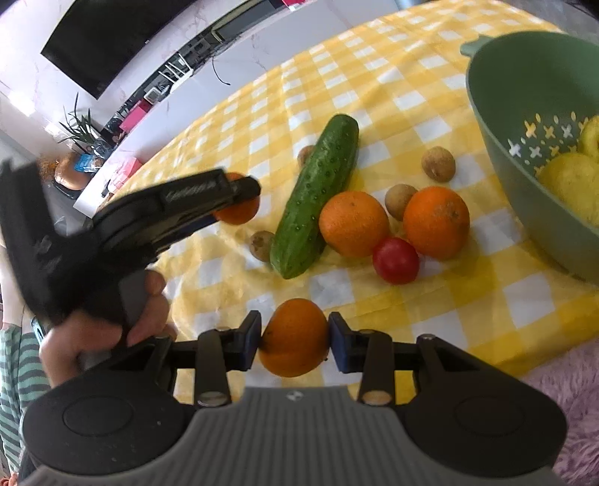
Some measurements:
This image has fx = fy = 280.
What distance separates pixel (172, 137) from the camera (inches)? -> Pixel (172, 137) sits about 66.8 inches away.
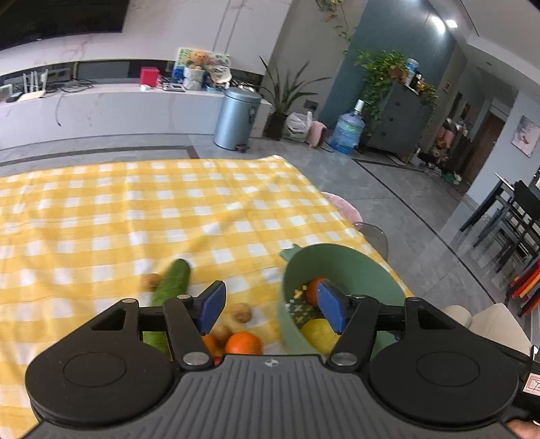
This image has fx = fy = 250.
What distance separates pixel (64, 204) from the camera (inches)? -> Pixel (64, 204) sits about 13.2 inches away.
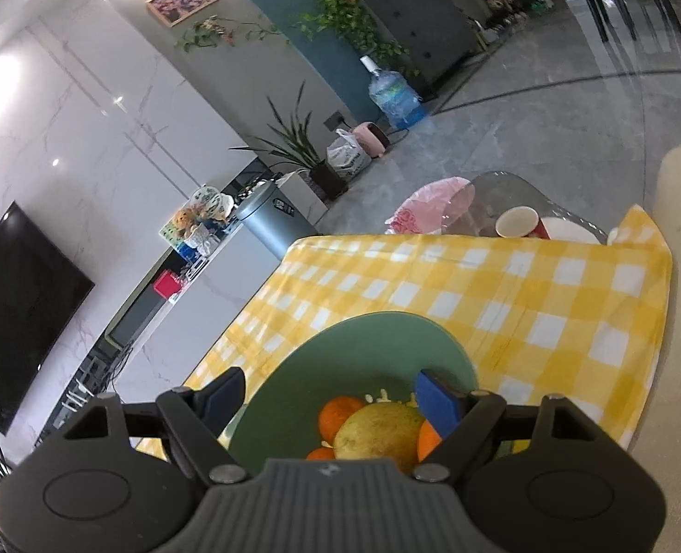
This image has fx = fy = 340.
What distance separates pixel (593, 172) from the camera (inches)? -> Pixel (593, 172) sits about 33.8 inches away.
